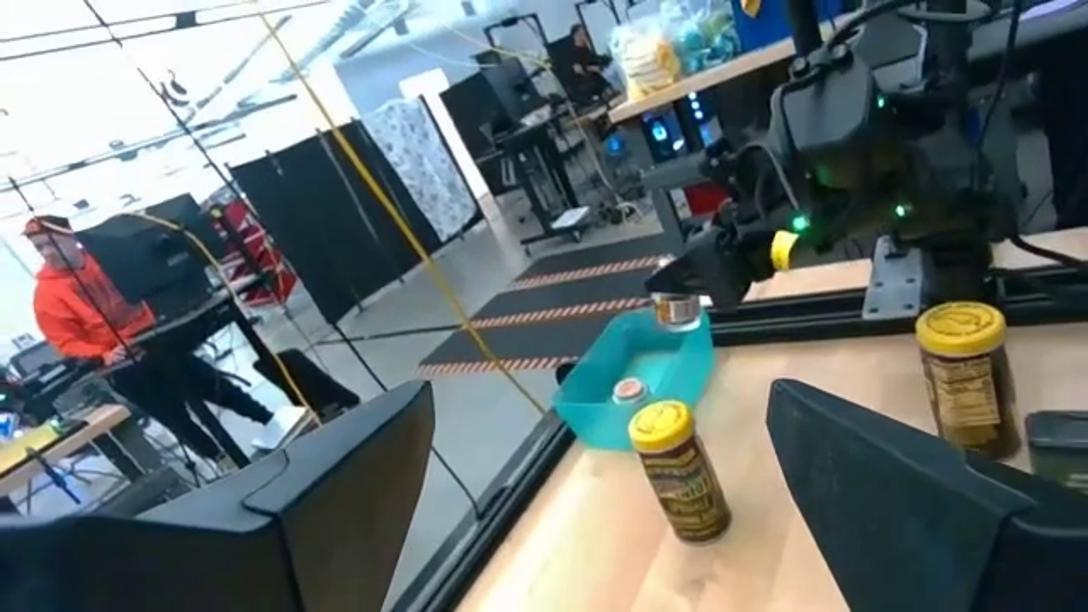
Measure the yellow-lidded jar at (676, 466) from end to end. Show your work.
True size ≈ 11.7 cm
Edges: (651, 403), (707, 541)
Size in pixels = sqrt((707 - 651)^2 + (541 - 403)^2) = 149 px
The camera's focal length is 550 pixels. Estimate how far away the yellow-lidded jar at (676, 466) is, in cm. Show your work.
Distance from the camera = focal length * true size / size in pixels = 550 * 11.7 / 149 = 43.2 cm
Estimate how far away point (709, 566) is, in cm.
40.9
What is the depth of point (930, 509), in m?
0.066
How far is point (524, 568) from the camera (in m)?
0.487
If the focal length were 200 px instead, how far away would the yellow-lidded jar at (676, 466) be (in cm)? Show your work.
Distance from the camera = focal length * true size / size in pixels = 200 * 11.7 / 149 = 15.7 cm
